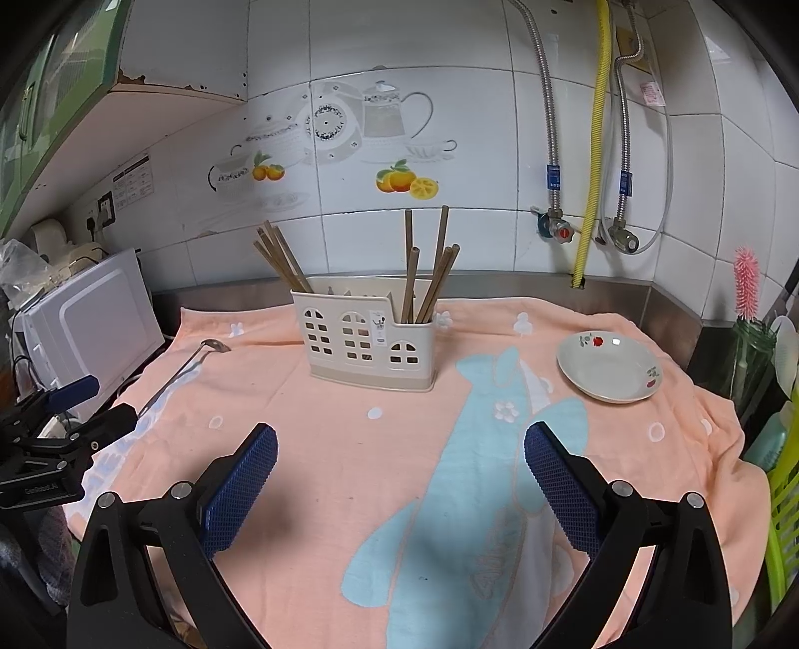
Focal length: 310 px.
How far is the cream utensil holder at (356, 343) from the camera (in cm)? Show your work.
Real size: about 15.5 cm
Edge pixels: (362, 386), (364, 277)
Size in pixels = sqrt((364 - 362)^2 + (386 - 277)^2) = 109 px
Distance = focal length * real size / size in pixels = 310 * 15.5 / 109 = 44.1 cm
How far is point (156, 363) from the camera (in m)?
0.467
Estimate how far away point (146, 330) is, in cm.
51.2
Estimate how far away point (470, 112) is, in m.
0.375
